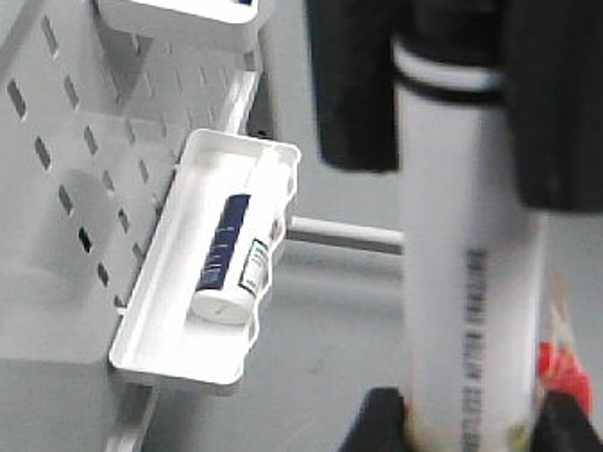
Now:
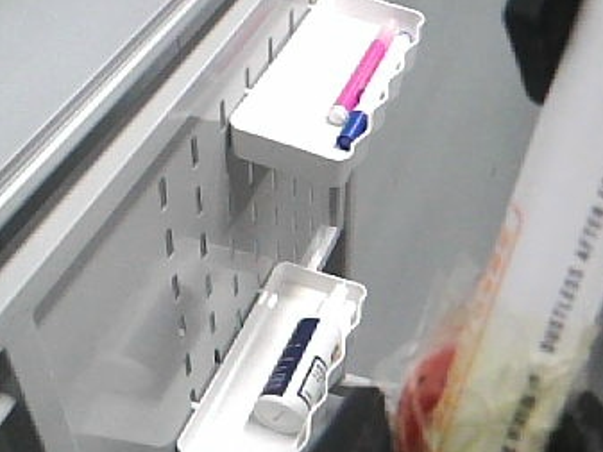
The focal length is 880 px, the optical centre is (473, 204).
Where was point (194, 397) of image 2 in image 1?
[119, 303]
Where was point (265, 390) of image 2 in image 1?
[200, 285]
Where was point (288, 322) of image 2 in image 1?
[215, 200]
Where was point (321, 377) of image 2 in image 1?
[263, 261]
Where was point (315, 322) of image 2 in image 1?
[246, 198]
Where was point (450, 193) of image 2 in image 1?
hidden
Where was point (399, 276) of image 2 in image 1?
hidden
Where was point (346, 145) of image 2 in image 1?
out of view
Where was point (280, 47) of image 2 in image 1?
out of view
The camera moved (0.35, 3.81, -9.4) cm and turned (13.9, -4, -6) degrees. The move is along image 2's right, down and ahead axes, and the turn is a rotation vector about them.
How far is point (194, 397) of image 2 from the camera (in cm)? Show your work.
In image 1: (119, 303)
Lens distortion: small
Corrected for the turn = (119, 303) rotated by (-13.9, 4, 6) degrees = (152, 487)
Disparity in y = 487 - 397 = 90 px
Pixels from centre = 487 - 204 = 283 px
Depth = (focal length × move down - pixels from centre × move ahead) / disparity = (880 × 3.81 - 283 × (-9.4)) / 90 = (3352.8 - (-2660.2)) / 90 = 6013 / 90 = 66.8 cm
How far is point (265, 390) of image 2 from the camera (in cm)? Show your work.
In image 1: (200, 285)
Lens distortion: small
Corrected for the turn = (200, 285) rotated by (-13.9, 4, 6) degrees = (236, 478)
Disparity in y = 478 - 390 = 88 px
Pixels from centre = 478 - 204 = 274 px
Depth = (focal length × move down - pixels from centre × move ahead) / disparity = (880 × 3.81 - 274 × (-9.4)) / 88 = (3352.8 - (-2575.6)) / 88 = 5928.4 / 88 = 67.4 cm
